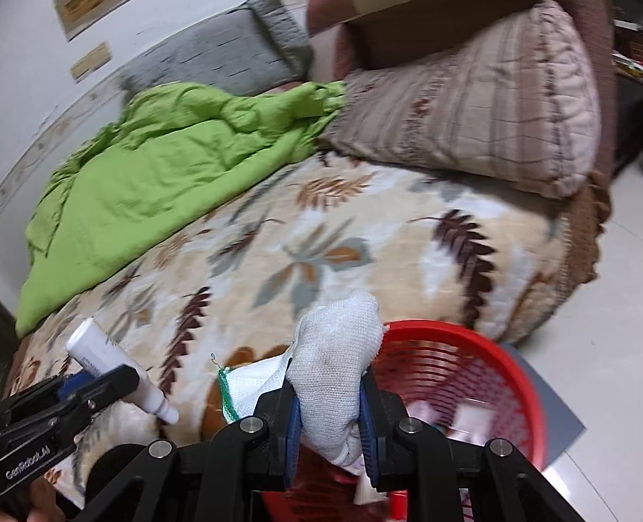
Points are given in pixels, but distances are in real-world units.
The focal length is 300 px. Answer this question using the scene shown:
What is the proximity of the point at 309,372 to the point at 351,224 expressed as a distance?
333 millimetres

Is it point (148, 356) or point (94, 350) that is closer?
point (94, 350)

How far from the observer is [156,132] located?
0.770 metres

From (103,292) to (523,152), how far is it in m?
0.877

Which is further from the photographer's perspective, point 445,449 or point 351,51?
point 351,51

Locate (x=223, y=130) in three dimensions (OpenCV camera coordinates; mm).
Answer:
(-273, -372, 755)

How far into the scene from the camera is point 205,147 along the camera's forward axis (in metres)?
0.755

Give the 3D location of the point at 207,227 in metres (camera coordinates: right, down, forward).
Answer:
(-0.246, -0.077, 0.616)

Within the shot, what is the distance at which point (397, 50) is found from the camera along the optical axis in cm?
65.4

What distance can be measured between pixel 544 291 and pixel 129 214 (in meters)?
0.941

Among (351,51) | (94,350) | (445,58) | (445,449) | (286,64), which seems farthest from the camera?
(286,64)

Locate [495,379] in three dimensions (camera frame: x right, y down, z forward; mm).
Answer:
(137, 90, 191)

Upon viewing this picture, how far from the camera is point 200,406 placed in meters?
0.265

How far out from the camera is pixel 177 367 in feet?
1.018

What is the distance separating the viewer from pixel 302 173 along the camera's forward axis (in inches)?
23.07

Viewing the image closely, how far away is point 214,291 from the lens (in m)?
0.404

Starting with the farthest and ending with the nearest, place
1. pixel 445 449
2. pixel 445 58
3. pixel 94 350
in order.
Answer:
pixel 445 58, pixel 94 350, pixel 445 449

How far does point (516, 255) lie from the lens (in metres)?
0.286

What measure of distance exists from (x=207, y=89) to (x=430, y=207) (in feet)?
2.502

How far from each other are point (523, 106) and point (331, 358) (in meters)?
0.366

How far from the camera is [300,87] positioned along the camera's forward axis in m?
0.632

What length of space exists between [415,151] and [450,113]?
0.090m

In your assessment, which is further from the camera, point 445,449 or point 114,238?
point 114,238
